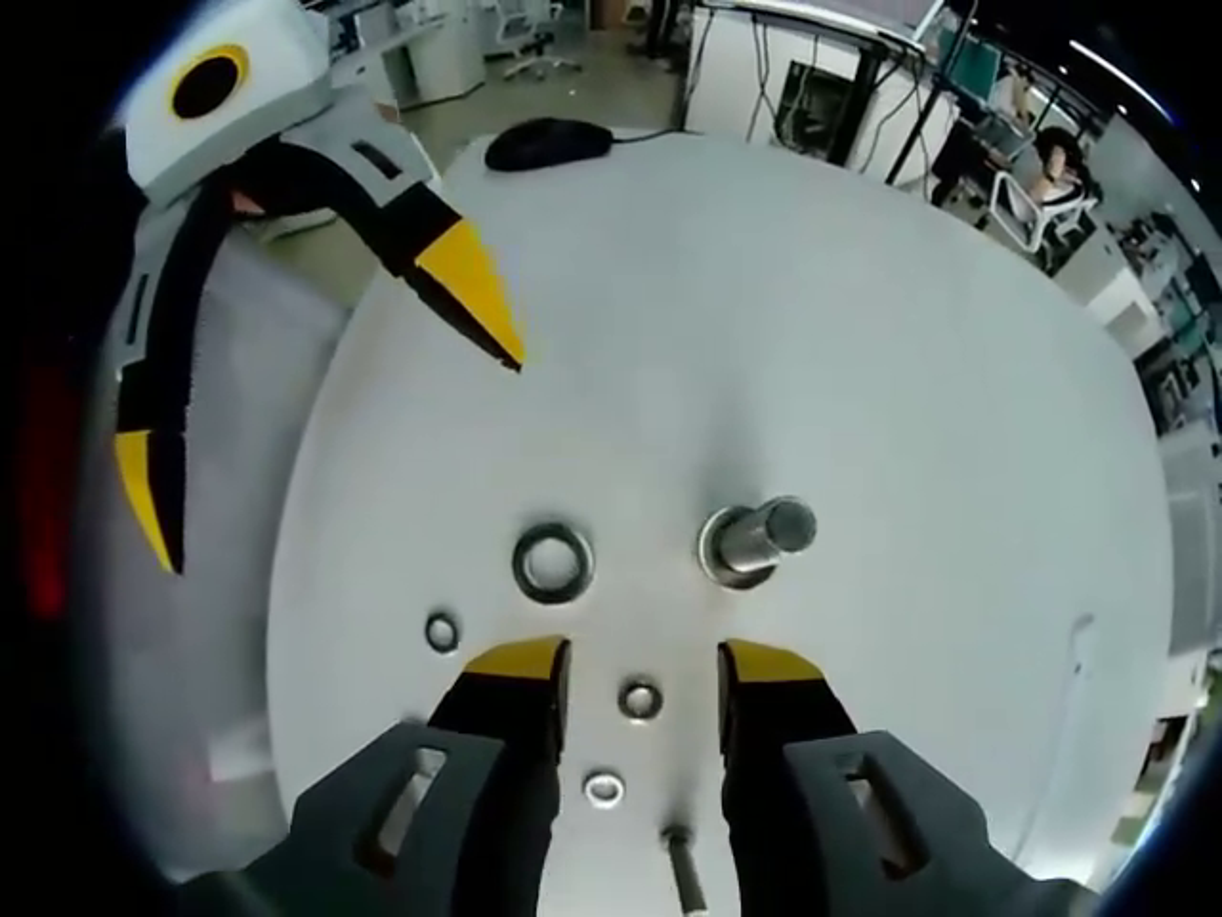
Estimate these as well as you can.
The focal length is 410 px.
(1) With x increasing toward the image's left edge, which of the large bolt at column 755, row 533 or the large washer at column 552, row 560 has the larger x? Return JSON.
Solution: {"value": "the large washer"}
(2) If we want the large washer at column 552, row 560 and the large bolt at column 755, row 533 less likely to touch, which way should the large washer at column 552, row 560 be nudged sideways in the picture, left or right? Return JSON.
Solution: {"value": "left"}
